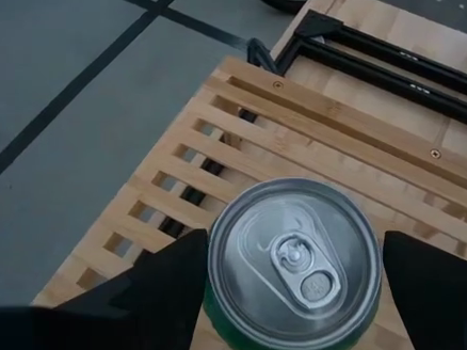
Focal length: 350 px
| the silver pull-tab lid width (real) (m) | 0.015 |
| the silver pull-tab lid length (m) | 0.024 |
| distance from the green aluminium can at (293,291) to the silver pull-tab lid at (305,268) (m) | 0.008 |
